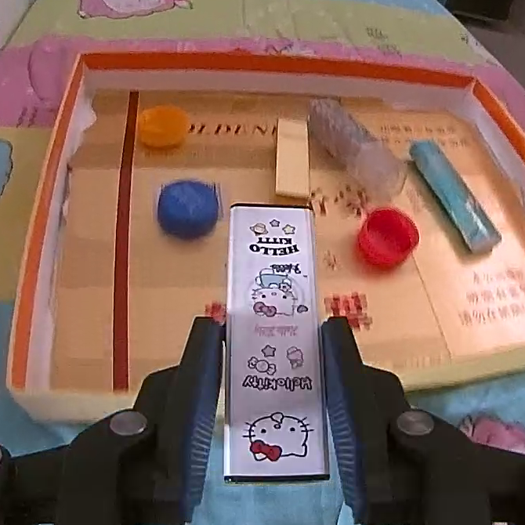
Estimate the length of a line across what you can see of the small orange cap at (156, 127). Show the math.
Physical size ≈ 3.1 cm
Opposite edges: (137, 127), (190, 127)
Apparent size = 190 - 137 = 53 px
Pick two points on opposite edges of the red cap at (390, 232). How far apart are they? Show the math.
Physical size ≈ 3.5 cm
Opposite edges: (371, 269), (402, 210)
Apparent size = sqrt((402 - 371)^2 + (269 - 210)^2) = 67 px
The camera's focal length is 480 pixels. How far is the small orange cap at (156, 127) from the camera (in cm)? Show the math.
Depth = focal length * physical size / apparent size = 480 * 3.1 / 53 = 28.1 cm
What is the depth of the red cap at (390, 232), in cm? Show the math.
Depth = focal length * physical size / apparent size = 480 * 3.5 / 67 = 25.1 cm
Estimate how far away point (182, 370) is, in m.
0.10
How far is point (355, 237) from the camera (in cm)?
25.1
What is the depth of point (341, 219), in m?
0.26
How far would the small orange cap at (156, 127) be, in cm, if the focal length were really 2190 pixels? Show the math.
Depth = focal length * physical size / apparent size = 2190 * 3.1 / 53 = 128.1 cm
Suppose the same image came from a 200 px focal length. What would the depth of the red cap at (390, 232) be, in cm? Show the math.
Depth = focal length * physical size / apparent size = 200 * 3.5 / 67 = 10.4 cm
